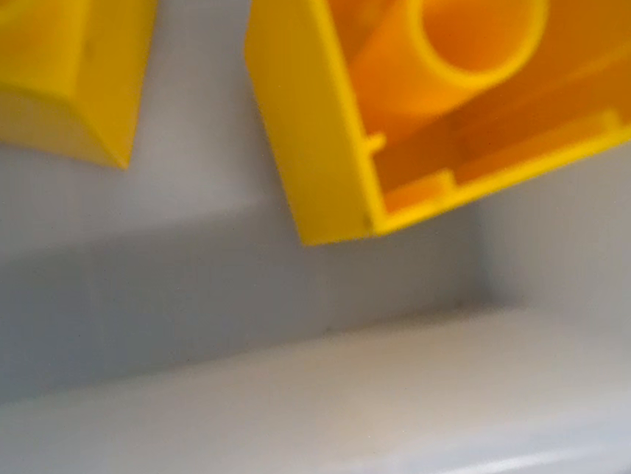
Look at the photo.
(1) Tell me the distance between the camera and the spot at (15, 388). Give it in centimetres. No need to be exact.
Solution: Around 8 cm.
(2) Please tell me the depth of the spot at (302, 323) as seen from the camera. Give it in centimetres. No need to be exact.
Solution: Around 9 cm.
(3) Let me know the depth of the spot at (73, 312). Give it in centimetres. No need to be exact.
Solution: Around 8 cm.
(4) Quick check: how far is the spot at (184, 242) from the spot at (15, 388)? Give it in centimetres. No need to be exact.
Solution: Around 4 cm.
